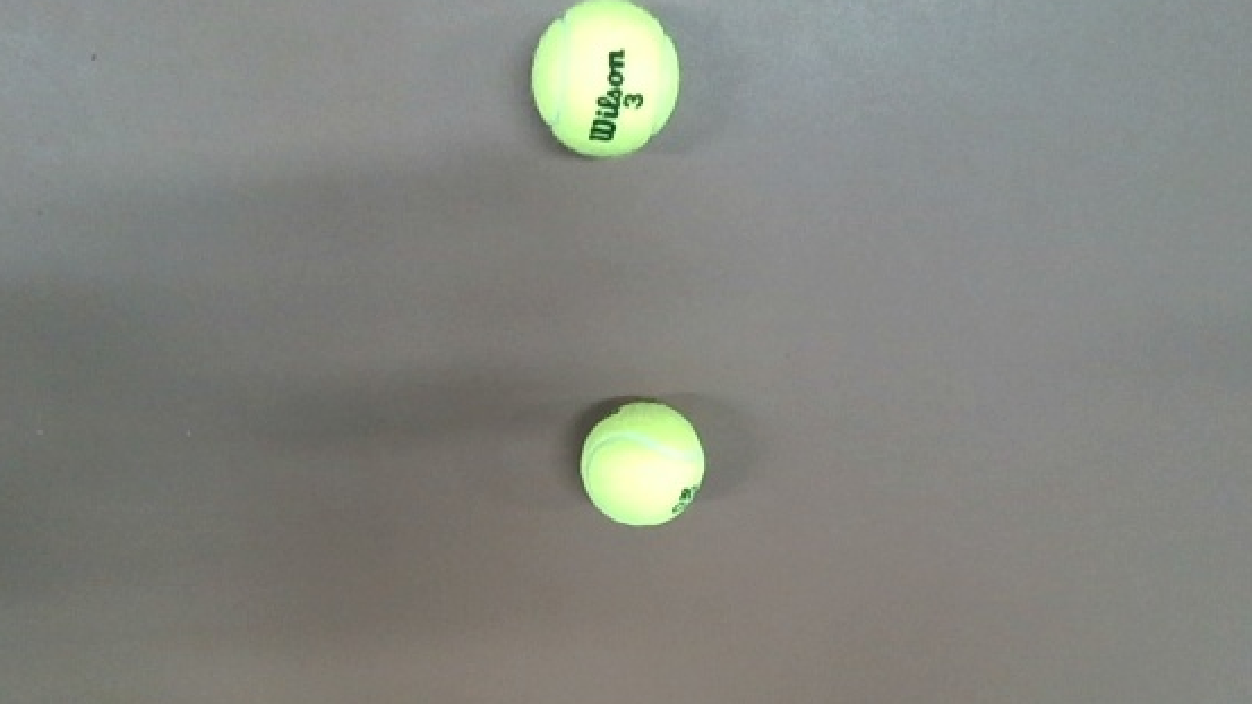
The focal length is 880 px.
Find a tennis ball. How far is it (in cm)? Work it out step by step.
Position in the image: (603, 69)
Edge pixels: (533, 76), (678, 76)
Span in pixels = 678 - 533 = 145 px
Actual span ~ 6.6 cm
Distance from the camera = focal length * actual span / span in pixels = 880 * 6.6 / 145 = 40.1 cm
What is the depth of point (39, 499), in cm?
53.5
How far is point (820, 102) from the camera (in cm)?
44.1
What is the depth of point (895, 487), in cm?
52.3
